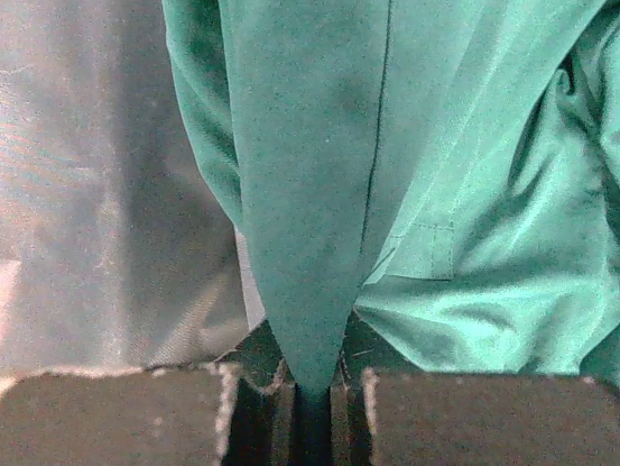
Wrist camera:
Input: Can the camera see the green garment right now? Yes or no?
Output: Yes.
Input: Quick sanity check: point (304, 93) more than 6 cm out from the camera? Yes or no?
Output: Yes.
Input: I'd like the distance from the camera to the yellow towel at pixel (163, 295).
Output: I can't spot any yellow towel.
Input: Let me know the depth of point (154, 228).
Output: 19.8 cm from the camera.
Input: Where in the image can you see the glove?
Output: I'd need a view that shows the glove, and this one doesn't.
